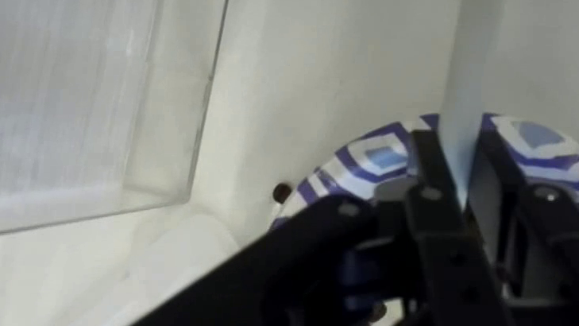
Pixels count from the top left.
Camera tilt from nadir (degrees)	17
